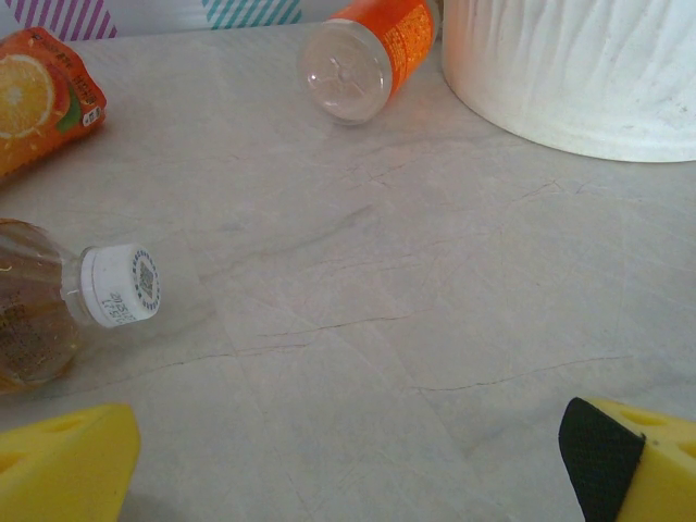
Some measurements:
I need the orange-juice bottle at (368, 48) at the white cap at (120, 277). Do I move it left or right in the picture? Format: JSON Answer: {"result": "left"}
In terms of width, is the white cap at (120, 277) smaller than 20mm? Format: JSON Answer: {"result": false}
Thinking about the orange-juice bottle, would the white cap at (120, 277) need to go farther away from the camera or closer to the camera to end up in the same spot? Format: JSON Answer: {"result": "farther"}
On screen, relative to the orange-juice bottle, is the white cap at (120, 277) up or down? Format: JSON Answer: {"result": "down"}
